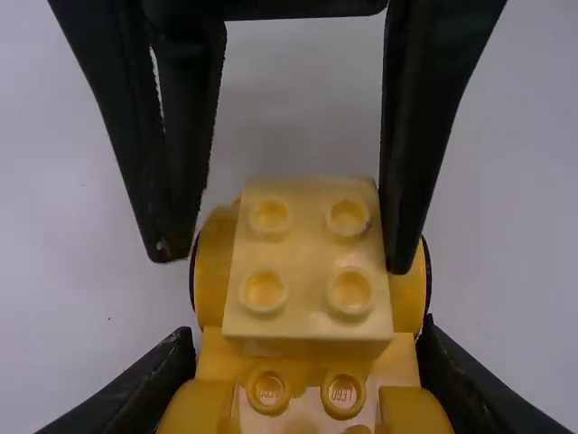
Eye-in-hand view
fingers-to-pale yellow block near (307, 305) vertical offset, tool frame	Up 3 cm
